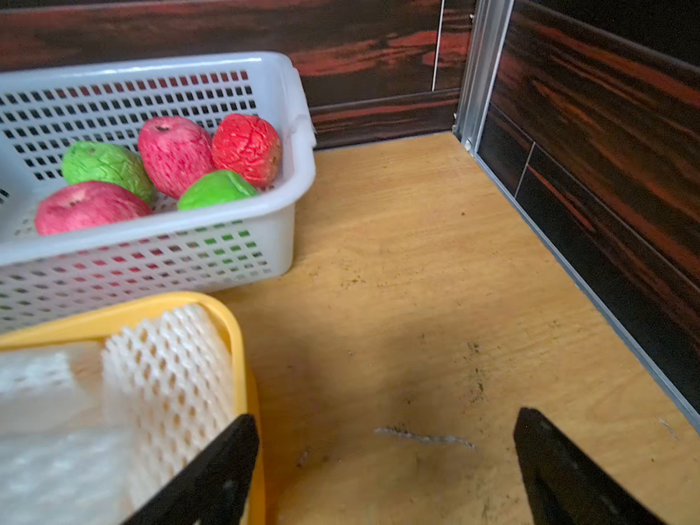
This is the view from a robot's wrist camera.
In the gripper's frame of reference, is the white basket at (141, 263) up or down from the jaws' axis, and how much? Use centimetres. up by 0.1 cm
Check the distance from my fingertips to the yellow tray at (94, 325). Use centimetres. 18.2 cm
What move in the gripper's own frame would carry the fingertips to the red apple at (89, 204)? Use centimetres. left by 21.1 cm / up by 2.7 cm / forward by 13.9 cm
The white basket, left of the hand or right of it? left
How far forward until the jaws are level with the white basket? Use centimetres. 10.5 cm
